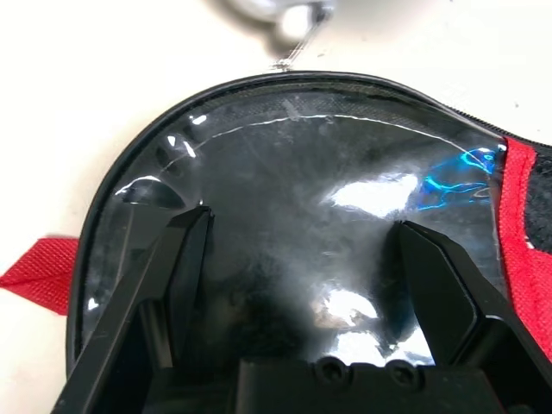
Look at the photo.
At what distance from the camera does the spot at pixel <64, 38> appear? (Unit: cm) Roughly 16.7 cm.
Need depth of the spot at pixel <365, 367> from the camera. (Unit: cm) Roughly 6.1 cm.
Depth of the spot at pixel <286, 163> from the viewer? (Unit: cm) Roughly 14.1 cm.
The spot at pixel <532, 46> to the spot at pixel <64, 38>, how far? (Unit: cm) Roughly 24.4 cm.
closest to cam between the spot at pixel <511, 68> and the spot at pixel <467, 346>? The spot at pixel <467, 346>.
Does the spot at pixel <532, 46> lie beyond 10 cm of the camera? Yep.
